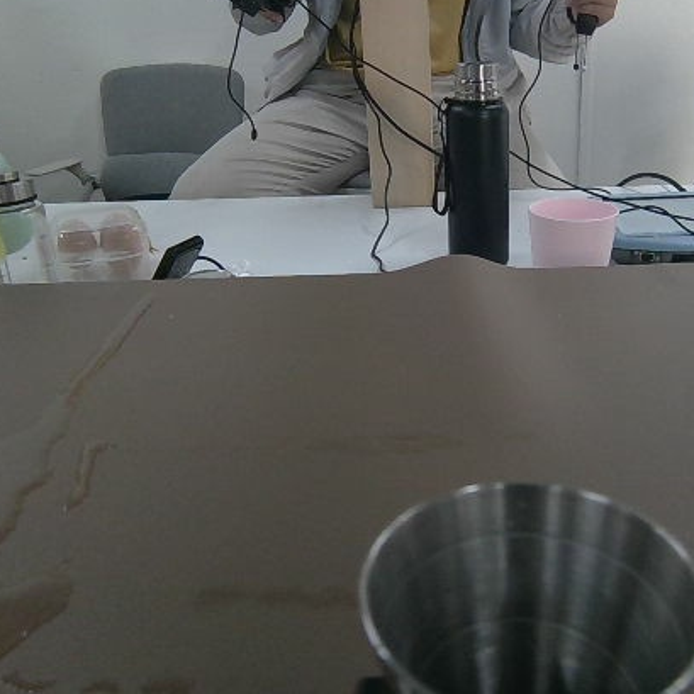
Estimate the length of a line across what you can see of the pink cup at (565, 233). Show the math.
True span ≈ 6.7 cm
Opposite edges: (531, 233), (613, 233)
Span in the image = 613 − 531 = 82 px
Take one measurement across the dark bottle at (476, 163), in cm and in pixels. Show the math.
True span ≈ 7.0 cm
Opposite edges: (445, 163), (508, 163)
Span in the image = 508 − 445 = 63 px
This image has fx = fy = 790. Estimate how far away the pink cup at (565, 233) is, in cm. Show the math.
Depth = focal length × true span ÷ span in the image = 790 × 6.7 ÷ 82 = 64.5 cm
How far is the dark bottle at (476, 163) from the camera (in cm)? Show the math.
Depth = focal length × true span ÷ span in the image = 790 × 7.0 ÷ 63 = 87.8 cm
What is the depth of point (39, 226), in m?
0.639
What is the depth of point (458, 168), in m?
0.870
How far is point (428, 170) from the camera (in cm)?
116.7
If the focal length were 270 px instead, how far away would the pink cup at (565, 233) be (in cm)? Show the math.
Depth = focal length × true span ÷ span in the image = 270 × 6.7 ÷ 82 = 22.1 cm
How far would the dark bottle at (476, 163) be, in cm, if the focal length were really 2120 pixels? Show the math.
Depth = focal length × true span ÷ span in the image = 2120 × 7.0 ÷ 63 = 235.6 cm
